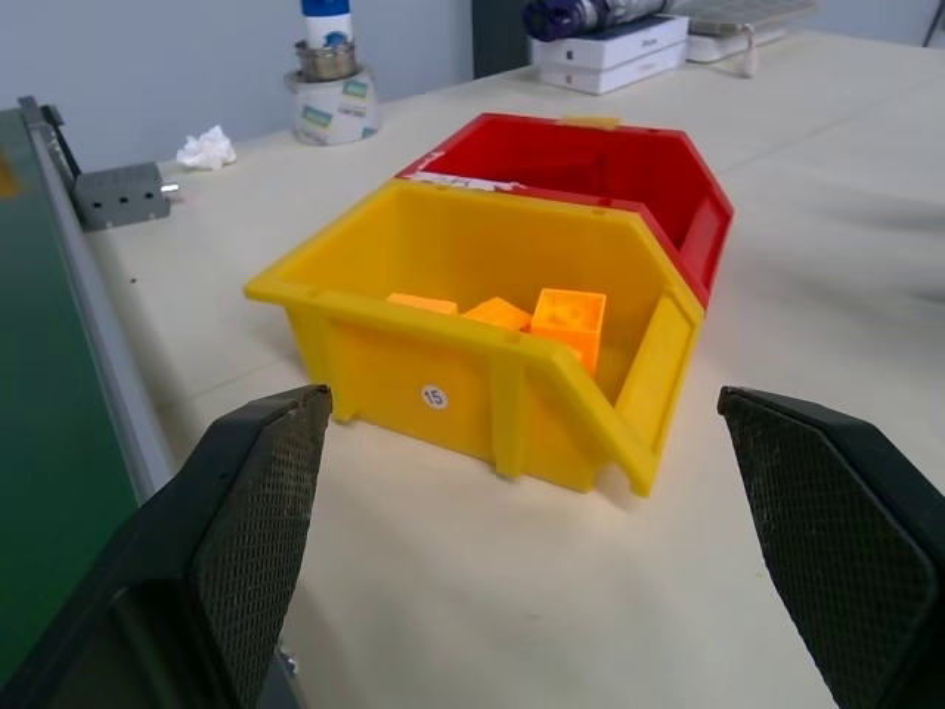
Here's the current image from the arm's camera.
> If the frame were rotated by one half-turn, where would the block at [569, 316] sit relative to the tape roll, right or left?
left
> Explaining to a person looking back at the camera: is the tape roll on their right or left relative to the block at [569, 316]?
right
